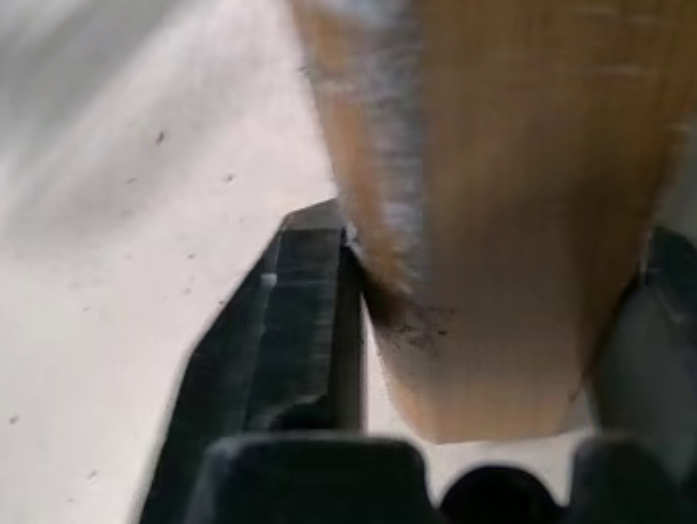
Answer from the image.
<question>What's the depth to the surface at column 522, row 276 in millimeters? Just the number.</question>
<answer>74</answer>
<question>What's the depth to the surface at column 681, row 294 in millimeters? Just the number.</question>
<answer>76</answer>
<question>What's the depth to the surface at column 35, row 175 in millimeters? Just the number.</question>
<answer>253</answer>
